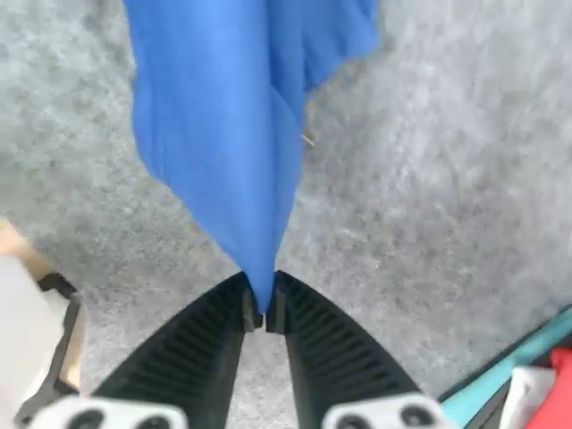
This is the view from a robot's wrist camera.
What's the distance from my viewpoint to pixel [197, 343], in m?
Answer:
Depth: 0.098 meters.
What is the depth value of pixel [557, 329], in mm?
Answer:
It's about 216 millimeters away.
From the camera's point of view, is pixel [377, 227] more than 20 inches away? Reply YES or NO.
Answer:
NO.
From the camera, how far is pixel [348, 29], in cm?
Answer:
Somewhere near 14.6 centimeters.
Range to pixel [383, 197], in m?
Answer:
Looks like 0.182 meters.
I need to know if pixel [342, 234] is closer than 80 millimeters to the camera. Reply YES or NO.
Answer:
NO.
